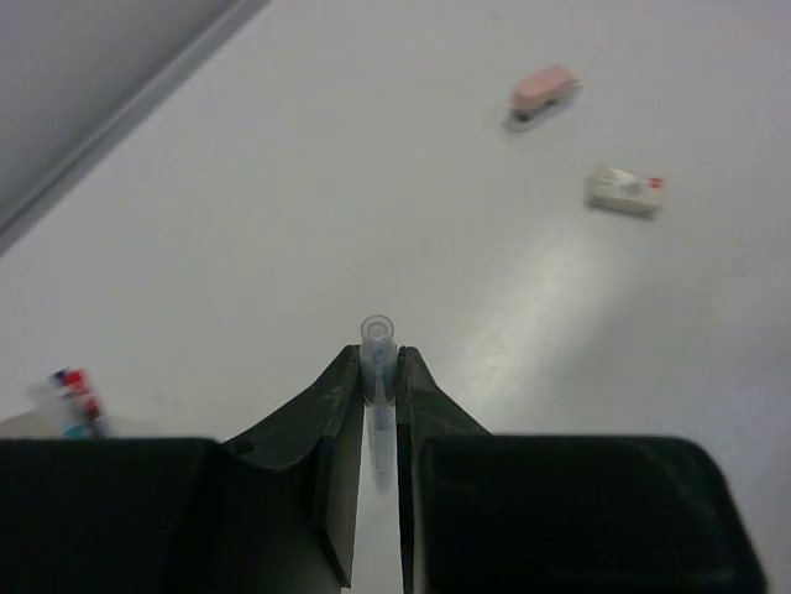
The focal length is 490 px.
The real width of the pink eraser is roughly 25 millimeters.
